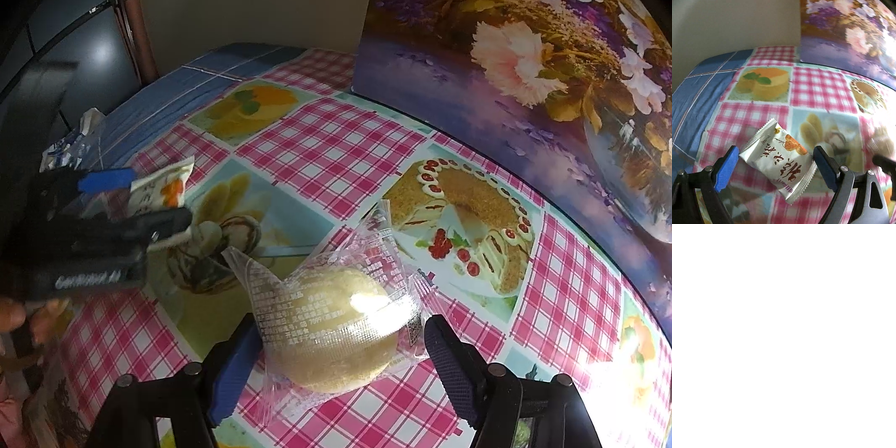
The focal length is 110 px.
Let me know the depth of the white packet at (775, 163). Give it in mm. 98 millimetres
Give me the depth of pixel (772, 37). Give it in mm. 292 millimetres
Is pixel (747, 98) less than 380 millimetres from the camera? Yes
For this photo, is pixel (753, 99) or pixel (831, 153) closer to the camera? Pixel (831, 153)
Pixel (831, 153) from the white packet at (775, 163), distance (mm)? 74 millimetres
